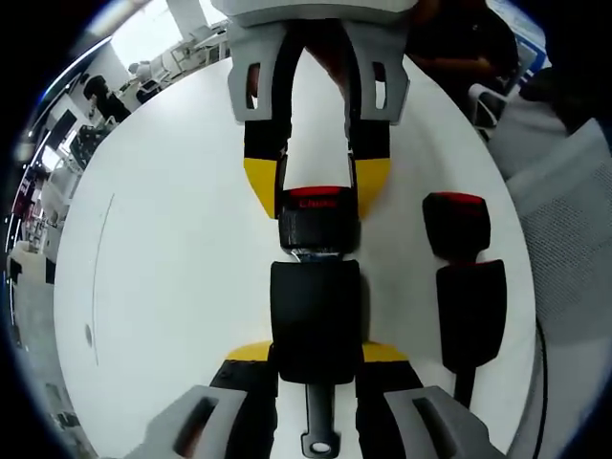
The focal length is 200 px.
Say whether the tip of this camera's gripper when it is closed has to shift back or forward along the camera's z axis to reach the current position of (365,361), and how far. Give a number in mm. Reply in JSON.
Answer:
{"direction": "back", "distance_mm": 38}

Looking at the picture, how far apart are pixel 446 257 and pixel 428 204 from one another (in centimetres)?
4.2

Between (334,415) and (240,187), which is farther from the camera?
(240,187)

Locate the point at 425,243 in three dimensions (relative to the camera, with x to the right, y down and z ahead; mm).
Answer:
(82, 0, 137)

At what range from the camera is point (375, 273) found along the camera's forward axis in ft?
0.442

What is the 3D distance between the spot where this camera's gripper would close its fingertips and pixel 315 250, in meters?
0.056

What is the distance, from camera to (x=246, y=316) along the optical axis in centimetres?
13.4

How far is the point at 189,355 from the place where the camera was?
0.128 metres

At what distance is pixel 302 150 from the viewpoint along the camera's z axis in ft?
0.570

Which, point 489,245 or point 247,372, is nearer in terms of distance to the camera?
point 247,372

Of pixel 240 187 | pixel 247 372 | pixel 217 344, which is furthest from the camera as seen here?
pixel 240 187

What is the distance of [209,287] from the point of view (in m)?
0.144

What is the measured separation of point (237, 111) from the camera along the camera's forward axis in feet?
0.290

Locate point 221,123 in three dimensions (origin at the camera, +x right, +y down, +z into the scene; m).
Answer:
(-0.120, -0.152, 0.206)

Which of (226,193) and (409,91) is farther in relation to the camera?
(409,91)

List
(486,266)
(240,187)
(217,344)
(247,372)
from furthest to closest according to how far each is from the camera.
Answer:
(240,187) → (217,344) → (486,266) → (247,372)

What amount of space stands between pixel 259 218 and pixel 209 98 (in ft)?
0.883

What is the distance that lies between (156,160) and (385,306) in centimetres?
33.2

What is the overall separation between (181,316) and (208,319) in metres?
0.032

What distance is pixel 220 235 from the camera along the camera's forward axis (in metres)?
0.156

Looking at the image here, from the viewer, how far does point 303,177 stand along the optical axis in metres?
0.164

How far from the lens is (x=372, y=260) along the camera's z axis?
0.138 meters

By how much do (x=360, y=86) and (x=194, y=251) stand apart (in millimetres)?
173

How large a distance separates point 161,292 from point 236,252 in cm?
9.3

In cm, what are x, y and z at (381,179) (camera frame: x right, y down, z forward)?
(3.9, -3.8, 11.2)

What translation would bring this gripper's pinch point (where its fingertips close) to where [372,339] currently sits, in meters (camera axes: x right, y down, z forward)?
(0.035, 0.006, 0.005)

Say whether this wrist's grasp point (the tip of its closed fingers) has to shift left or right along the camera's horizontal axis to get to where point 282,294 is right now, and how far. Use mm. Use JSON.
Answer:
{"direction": "left", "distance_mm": 21}
